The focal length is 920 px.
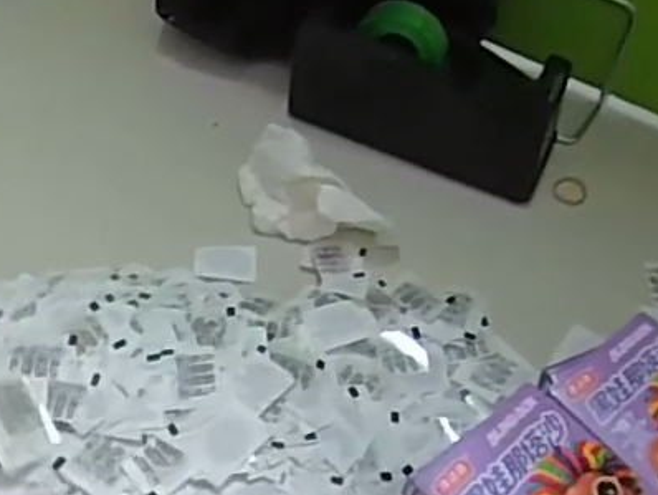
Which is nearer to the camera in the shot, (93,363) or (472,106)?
(93,363)

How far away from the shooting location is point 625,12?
51.8 cm

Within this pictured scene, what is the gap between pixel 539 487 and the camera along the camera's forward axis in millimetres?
341

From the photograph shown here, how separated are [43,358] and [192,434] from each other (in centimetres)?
7.6

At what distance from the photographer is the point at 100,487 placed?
0.368 metres

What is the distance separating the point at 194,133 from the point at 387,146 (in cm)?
11.4

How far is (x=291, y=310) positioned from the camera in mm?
446

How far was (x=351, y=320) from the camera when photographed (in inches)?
17.46

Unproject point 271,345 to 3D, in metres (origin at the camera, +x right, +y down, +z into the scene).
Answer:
(-0.026, 0.044, 0.423)

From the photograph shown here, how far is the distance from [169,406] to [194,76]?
24.4cm

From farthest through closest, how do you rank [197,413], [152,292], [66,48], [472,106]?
[66,48] → [472,106] → [152,292] → [197,413]

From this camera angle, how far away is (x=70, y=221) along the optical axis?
1.623 feet

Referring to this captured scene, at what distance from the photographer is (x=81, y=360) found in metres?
0.400

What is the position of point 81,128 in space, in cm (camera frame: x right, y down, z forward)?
(-14.6, -7.0, 53.6)

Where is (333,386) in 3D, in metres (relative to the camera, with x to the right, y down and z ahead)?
(0.002, 0.063, 0.422)

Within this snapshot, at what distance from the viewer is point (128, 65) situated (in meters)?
0.569

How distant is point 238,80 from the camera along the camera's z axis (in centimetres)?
55.7

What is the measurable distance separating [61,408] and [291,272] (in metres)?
0.138

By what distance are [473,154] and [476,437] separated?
209 millimetres

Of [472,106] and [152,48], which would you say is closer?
[472,106]

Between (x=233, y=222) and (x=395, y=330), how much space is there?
106mm

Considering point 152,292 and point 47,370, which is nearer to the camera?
point 47,370

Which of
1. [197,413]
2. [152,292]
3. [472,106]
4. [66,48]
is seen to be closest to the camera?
[197,413]
